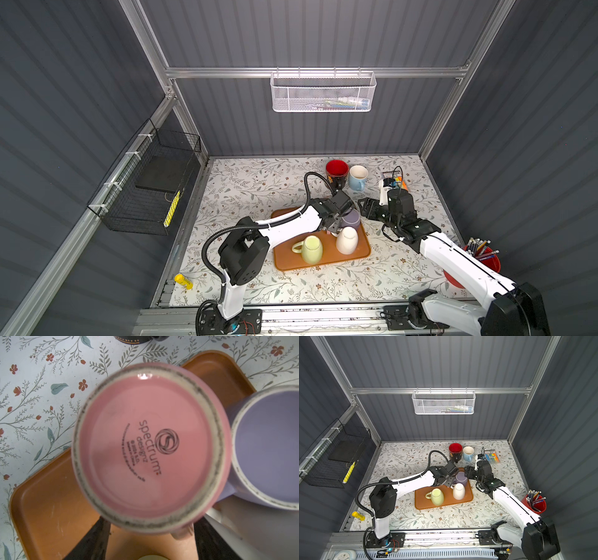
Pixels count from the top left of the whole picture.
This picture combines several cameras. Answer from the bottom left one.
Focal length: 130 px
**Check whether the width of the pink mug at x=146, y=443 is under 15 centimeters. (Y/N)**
Y

